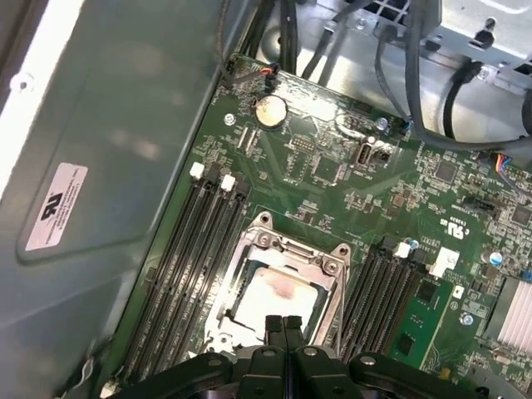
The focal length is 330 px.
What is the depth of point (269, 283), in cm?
20.9
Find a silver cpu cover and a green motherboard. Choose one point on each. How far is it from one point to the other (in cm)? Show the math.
Silver cpu cover: at (279, 276), depth ≈ 20.9 cm
Green motherboard: at (341, 174), depth ≈ 21.8 cm
Difference across the image ≈ 7.7 cm
Depth difference = 21.8 − 20.9 = 0.9 cm
Total distance = √(difference across the image² + depth difference²) = √(7.7² + 0.9²) = 7.8 cm
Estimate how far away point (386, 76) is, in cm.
23.2
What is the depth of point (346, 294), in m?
0.21
